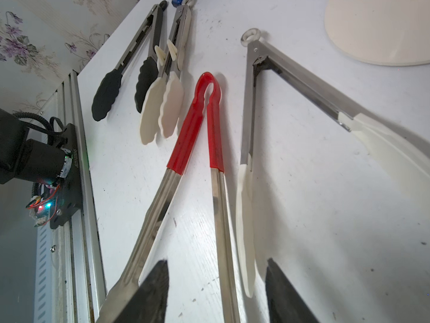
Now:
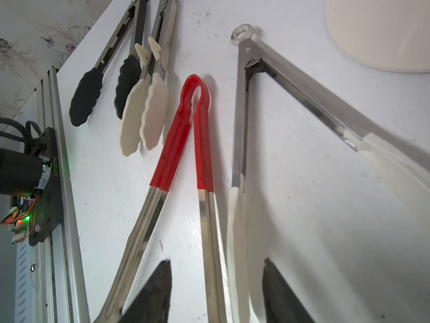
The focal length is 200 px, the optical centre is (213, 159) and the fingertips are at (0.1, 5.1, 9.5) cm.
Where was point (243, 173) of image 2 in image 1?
[250, 154]
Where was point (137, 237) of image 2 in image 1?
[154, 214]
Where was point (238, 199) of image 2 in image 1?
[246, 174]
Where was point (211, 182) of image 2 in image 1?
[222, 163]
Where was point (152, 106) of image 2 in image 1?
[169, 99]
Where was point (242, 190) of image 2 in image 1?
[249, 168]
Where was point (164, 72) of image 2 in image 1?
[180, 72]
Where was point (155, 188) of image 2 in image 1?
[171, 170]
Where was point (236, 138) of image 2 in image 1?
[245, 124]
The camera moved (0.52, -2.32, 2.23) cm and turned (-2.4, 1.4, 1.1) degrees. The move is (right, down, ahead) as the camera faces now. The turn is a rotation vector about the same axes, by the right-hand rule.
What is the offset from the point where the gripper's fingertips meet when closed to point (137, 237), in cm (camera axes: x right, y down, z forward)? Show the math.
In image 1: (154, 214)
Lens distortion: small
Without the rotation = (154, 214) rotated by (2.4, -1.4, -1.1) degrees = (150, 207)
Shift in y = 207 - 237 = -30 px
Pixels from centre = 207 - 159 = 48 px
Depth = (focal length · move down - pixels from centre · move ahead) / shift = (200 · (-2.32) - 48 · 2.23) / (-30) = (-464 - 107.04) / (-30) = -571.04 / (-30) = 19.0 cm
Right of the camera ≈ -7.2 cm
Down from the camera ≈ 7.0 cm
Offset = (right, down, depth) - fingertips = (-7.2, 7.0, 19.0) - (0.1, 5.1, 9.5) = (-7.3, 1.9, 9.5) cm
Would closing now pinch that exact spot? no
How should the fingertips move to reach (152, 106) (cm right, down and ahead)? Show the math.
In image 1: (169, 99)
Lens distortion: small, but non-square pixels can throw off triangulation
Estimated depth ≈ 21.4 cm
Right of the camera ≈ -6.5 cm
Down from the camera ≈ -5.3 cm
Offset = (right, down, depth) - fingertips = (-6.5, -5.3, 21.4) - (0.1, 5.1, 9.5) = (-6.6, -10.4, 11.9) cm
Would closing now pinch that exact spot? no
